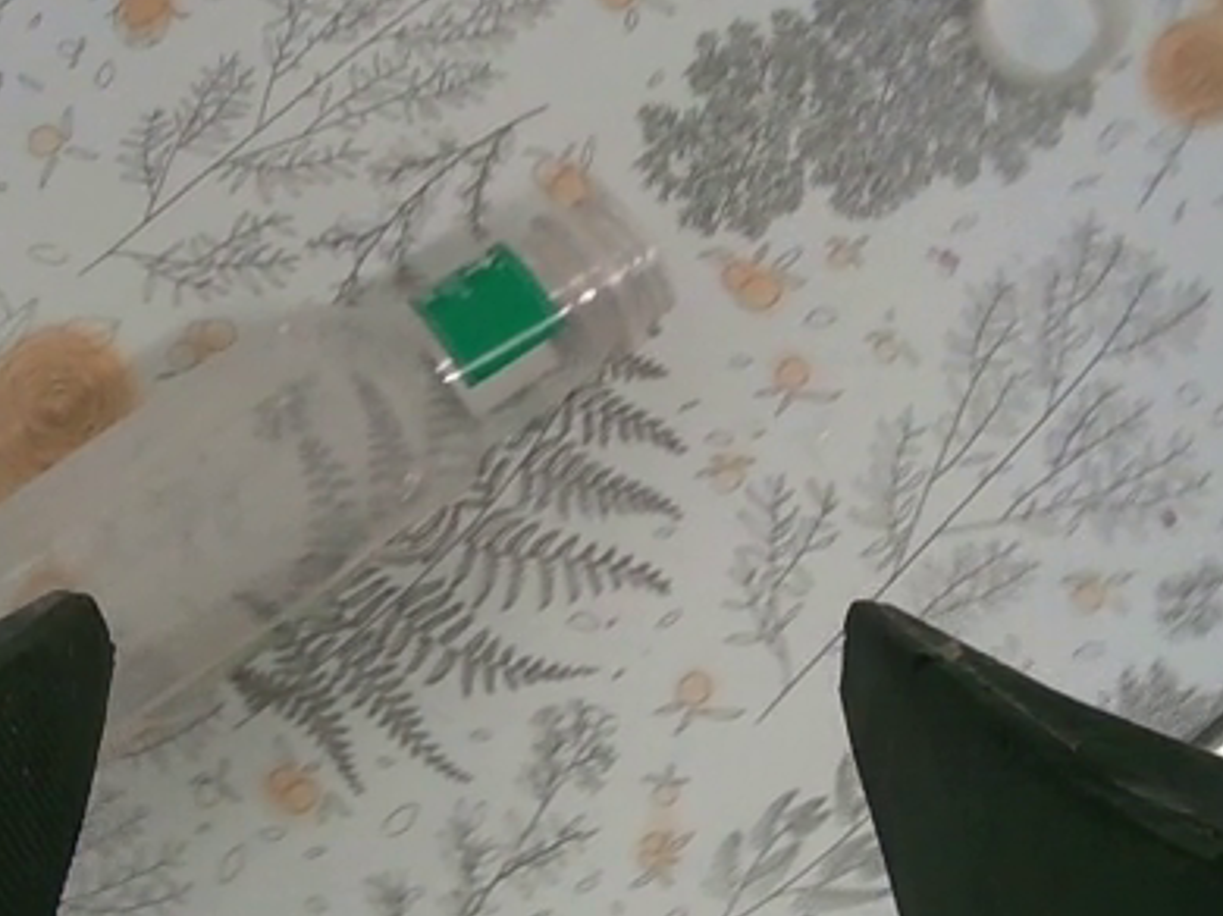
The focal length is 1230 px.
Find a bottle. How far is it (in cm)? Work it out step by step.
Position in the image: (224, 509)
Edges: (197, 370), (338, 577)
Size in the image = sqrt((338 - 197)**2 + (577 - 370)**2) = 250 px
Actual size ~ 6.9 cm
Depth = focal length * actual size / size in the image = 1230 * 6.9 / 250 = 33.9 cm
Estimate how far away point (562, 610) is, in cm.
32.6
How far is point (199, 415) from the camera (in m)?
0.34
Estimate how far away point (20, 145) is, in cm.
35.1
